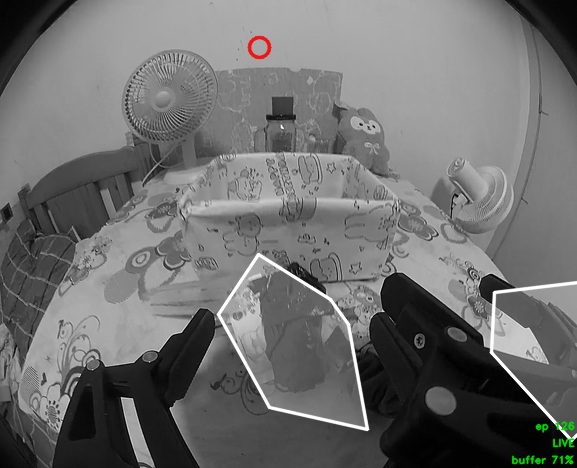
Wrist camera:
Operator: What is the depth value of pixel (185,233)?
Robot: Somewhere near 17.2 cm.
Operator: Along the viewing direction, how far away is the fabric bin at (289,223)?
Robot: Close to 17.7 cm.
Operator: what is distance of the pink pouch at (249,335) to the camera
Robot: Somewhere near 16.6 cm.
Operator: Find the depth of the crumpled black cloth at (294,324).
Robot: 14.3 cm, roughly.
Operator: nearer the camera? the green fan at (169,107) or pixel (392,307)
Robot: Pixel (392,307) is nearer.
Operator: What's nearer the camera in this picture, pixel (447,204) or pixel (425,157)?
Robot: It's pixel (425,157).
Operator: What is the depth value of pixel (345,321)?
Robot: Close to 16.7 cm.
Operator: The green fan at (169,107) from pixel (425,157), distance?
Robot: approx 81.6 cm
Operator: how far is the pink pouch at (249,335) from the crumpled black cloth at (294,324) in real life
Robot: Somewhere around 4.6 cm.
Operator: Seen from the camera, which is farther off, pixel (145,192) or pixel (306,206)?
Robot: Pixel (145,192), I'd say.
